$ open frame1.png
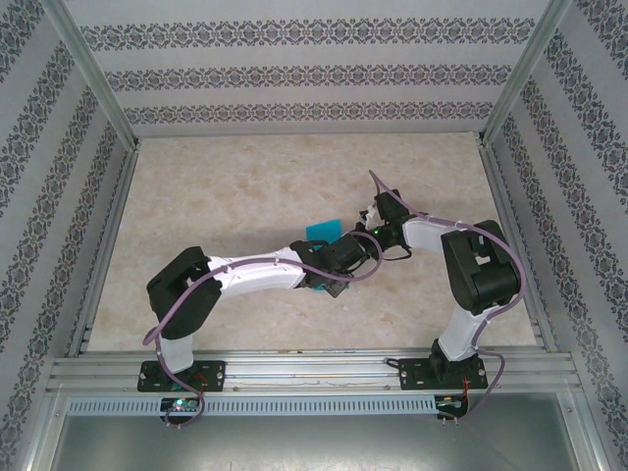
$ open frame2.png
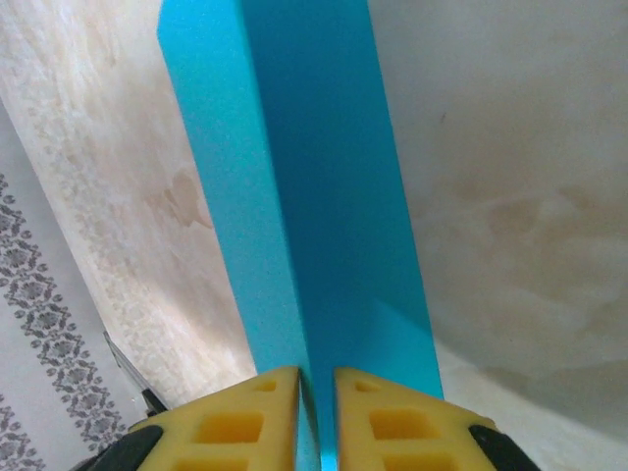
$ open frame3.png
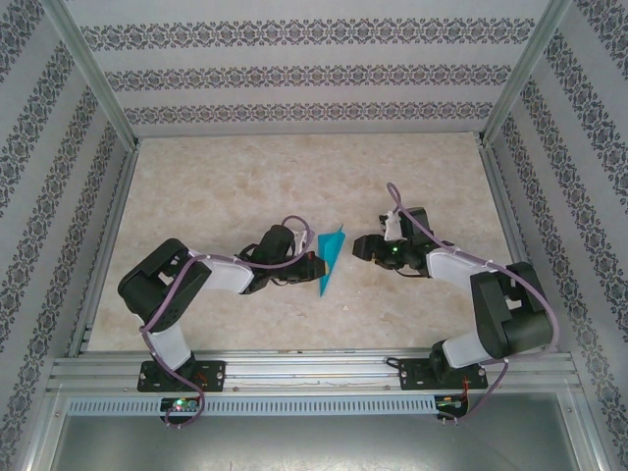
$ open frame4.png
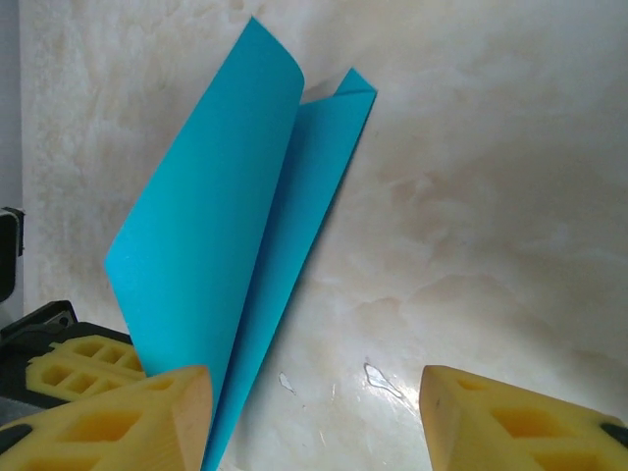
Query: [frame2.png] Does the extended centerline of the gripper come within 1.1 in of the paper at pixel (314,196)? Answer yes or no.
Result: No
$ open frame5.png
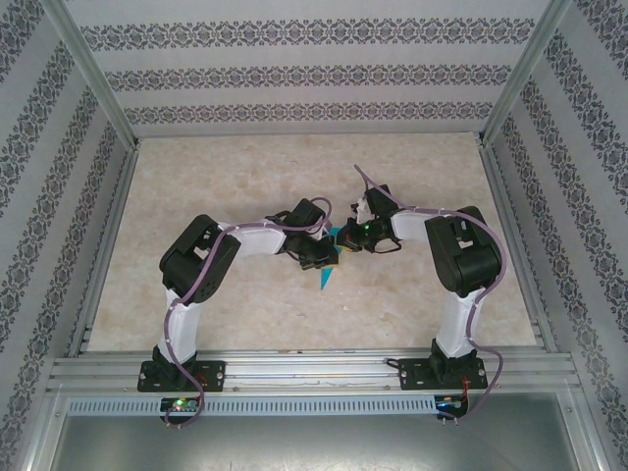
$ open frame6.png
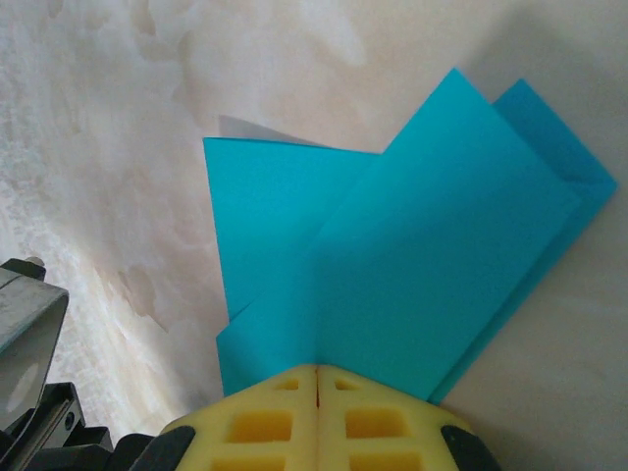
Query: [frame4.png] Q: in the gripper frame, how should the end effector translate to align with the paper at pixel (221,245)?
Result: Left by 1.3 in, then up by 0.5 in
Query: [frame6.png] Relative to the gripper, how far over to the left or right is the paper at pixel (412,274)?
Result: Right by 0.7 in
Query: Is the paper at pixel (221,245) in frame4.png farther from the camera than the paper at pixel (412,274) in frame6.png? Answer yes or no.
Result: Yes
